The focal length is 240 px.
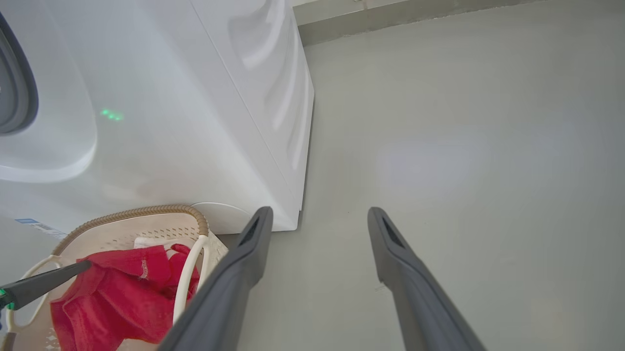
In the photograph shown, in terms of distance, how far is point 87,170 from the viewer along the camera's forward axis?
0.987ft

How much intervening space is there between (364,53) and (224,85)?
646mm

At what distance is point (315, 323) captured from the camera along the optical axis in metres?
0.331

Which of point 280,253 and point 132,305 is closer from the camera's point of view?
point 132,305

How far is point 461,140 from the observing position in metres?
0.465

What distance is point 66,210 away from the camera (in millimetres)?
396

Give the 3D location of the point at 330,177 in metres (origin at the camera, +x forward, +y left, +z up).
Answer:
(0.486, -0.039, -0.006)

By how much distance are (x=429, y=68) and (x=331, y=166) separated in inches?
15.64

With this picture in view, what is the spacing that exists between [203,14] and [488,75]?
0.630 meters

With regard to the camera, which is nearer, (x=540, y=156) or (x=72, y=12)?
(x=72, y=12)

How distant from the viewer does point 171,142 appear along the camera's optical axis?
247mm

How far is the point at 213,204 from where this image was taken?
0.348 meters

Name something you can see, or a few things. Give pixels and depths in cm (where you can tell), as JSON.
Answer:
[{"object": "basket", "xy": [142, 211], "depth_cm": 36.9}, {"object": "dark grey curved ring", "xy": [14, 87]}]

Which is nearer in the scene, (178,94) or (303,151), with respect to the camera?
(178,94)

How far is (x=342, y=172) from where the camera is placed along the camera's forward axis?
48.7 centimetres

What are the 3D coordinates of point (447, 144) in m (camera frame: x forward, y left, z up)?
(0.467, -0.265, 0.059)

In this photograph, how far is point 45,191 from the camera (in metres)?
0.348

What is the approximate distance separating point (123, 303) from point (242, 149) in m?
0.269
